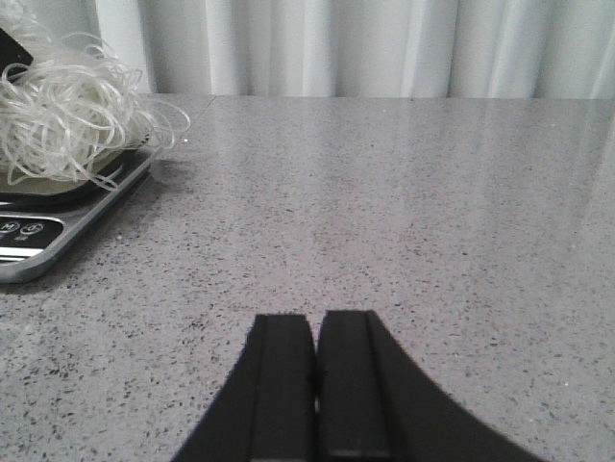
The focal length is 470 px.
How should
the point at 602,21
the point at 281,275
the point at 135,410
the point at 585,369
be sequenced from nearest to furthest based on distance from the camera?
the point at 135,410 < the point at 585,369 < the point at 281,275 < the point at 602,21

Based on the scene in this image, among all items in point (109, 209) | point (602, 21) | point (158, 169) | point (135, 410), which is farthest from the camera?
point (602, 21)

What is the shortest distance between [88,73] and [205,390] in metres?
0.237

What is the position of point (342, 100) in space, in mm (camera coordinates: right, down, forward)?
(53, -164, 654)

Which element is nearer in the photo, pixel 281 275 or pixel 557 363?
pixel 557 363

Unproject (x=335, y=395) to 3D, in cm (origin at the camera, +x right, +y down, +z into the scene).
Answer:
(0.5, 3.0, 8.2)

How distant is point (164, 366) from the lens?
21.4cm

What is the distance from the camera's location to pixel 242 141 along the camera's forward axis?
1.622ft

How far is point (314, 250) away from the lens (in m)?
0.302

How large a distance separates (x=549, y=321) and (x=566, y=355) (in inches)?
0.97

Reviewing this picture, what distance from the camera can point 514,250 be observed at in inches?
12.02

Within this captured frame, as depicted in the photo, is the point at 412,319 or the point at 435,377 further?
the point at 412,319

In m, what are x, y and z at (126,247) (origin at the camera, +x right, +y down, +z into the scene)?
(-0.114, 0.018, 0.304)

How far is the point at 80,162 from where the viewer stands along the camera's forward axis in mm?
331

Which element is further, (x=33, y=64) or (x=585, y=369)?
(x=33, y=64)

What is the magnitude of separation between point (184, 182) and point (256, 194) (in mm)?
67

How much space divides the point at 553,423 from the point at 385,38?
0.575 meters

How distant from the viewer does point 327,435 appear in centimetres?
7.4

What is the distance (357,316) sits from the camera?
0.105m

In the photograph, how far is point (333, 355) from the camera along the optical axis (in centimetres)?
9.2

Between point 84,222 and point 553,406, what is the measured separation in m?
0.268

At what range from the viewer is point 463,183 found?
40.1 centimetres

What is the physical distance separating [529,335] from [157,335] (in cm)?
18.3
